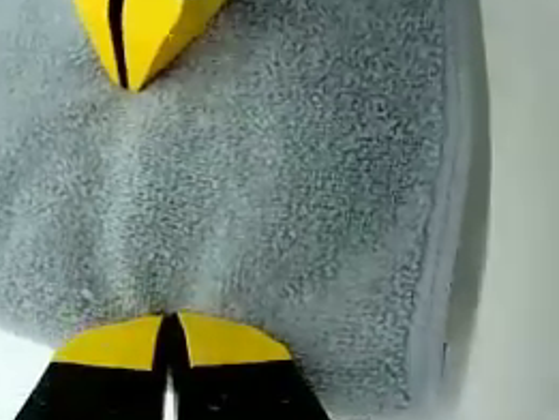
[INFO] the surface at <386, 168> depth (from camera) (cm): 12
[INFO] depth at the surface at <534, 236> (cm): 13
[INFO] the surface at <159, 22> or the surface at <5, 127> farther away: surface at <5, 127>
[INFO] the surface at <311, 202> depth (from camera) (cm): 13
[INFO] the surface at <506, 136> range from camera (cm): 13
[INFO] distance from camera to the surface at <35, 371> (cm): 13
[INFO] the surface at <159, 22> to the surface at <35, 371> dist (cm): 12
